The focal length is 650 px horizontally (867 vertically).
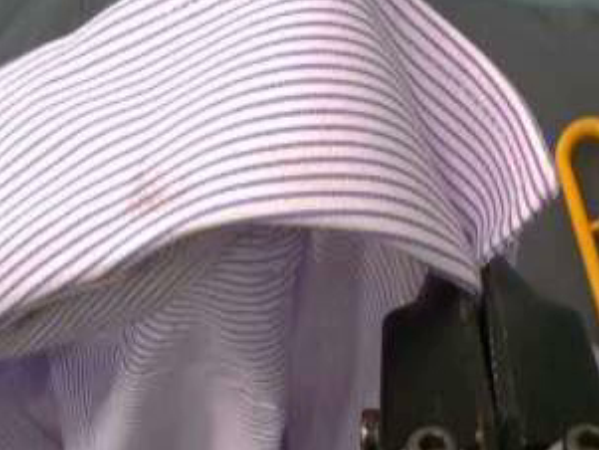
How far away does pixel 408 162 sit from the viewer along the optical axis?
0.11 meters

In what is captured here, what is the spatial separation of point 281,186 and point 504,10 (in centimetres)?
55.6

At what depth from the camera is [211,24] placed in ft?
0.39

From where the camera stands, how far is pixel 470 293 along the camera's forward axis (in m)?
0.12

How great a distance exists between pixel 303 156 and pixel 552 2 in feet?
1.85

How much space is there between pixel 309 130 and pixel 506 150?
4.2 cm

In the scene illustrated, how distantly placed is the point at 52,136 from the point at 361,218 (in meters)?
0.06

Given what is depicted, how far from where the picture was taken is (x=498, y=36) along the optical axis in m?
0.59

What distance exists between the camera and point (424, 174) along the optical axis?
112 millimetres

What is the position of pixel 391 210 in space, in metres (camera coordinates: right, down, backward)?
(0.015, -0.002, -0.107)

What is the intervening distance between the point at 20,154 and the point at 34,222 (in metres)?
0.01

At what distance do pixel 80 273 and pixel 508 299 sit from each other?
7.4cm

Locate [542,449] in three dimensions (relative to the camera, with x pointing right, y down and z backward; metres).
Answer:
(0.034, 0.024, -0.087)

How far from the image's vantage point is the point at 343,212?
105 millimetres

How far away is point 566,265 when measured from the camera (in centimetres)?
42.5

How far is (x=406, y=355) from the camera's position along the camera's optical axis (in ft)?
0.35

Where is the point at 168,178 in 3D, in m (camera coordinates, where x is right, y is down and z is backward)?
(-0.021, -0.006, -0.115)

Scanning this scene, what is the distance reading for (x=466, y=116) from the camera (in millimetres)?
125
